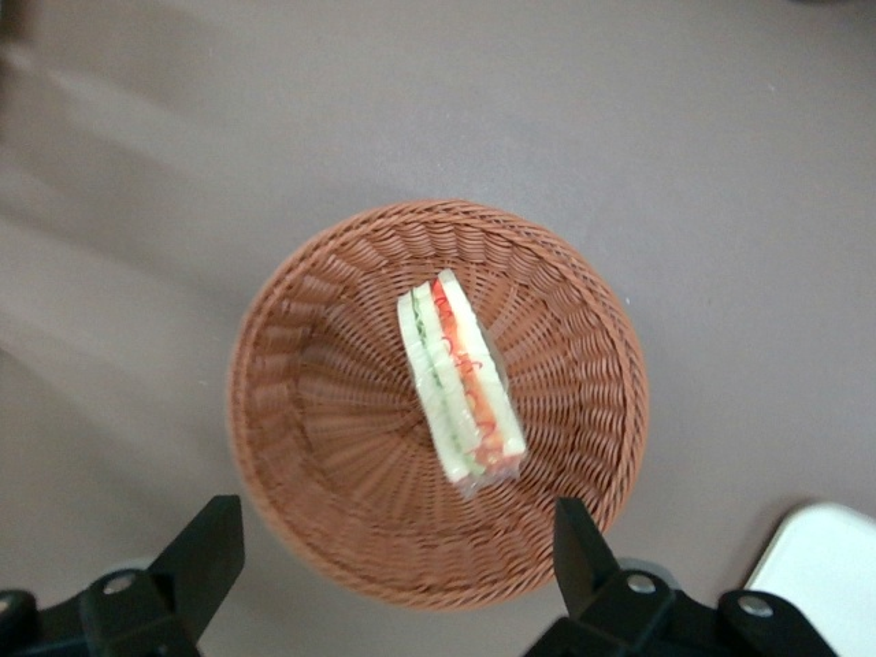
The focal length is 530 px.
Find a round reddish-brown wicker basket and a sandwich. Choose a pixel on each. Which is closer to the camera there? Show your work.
Round reddish-brown wicker basket: at (303, 411), depth ~ 41.4 cm
Sandwich: at (457, 385), depth ~ 31.6 cm
Comparison: 31.6 < 41.4
Closer to the camera: sandwich
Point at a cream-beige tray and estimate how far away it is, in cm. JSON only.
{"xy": [827, 575], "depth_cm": 42.2}
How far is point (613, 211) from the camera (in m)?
0.398
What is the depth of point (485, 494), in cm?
41.2
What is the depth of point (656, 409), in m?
0.415
